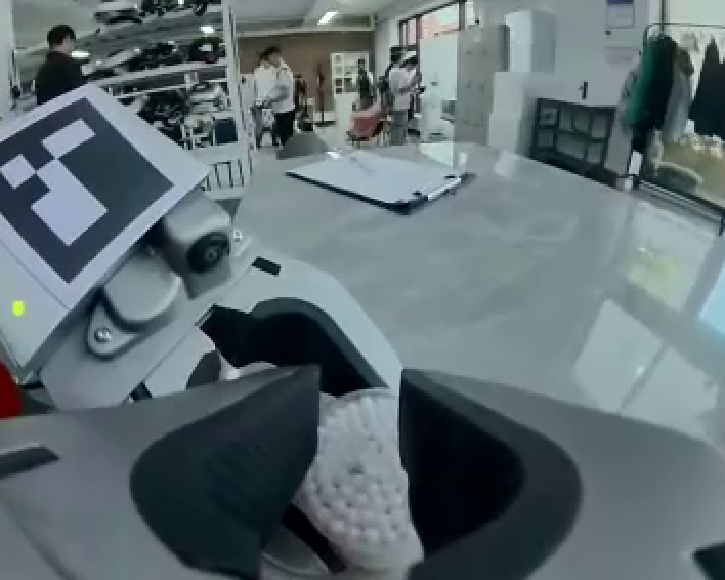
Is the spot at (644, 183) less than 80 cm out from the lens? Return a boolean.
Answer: False
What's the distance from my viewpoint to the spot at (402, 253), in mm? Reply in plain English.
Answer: In this image, the depth of the spot at (402, 253) is roughly 307 mm.
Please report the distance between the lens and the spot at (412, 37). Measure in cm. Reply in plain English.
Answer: The spot at (412, 37) appears at a camera distance of 396.8 cm.
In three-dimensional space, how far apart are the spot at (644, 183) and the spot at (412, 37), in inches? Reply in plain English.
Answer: The spot at (644, 183) and the spot at (412, 37) are 166.0 in apart.
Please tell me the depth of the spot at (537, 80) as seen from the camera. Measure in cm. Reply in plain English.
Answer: The camera is separated from the spot at (537, 80) by 219.3 cm.
